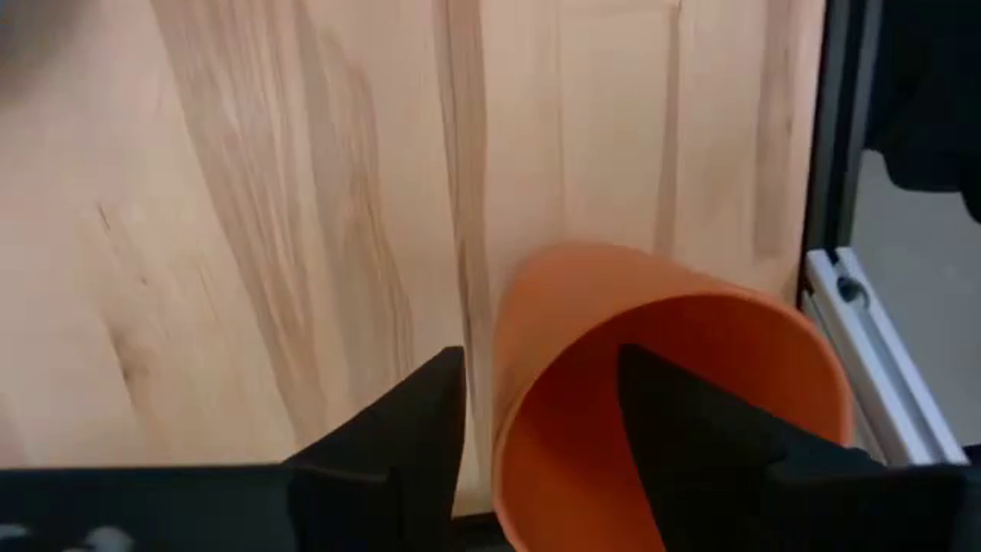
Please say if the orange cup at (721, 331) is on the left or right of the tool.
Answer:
right
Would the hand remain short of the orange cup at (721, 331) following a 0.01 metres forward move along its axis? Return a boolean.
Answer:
true
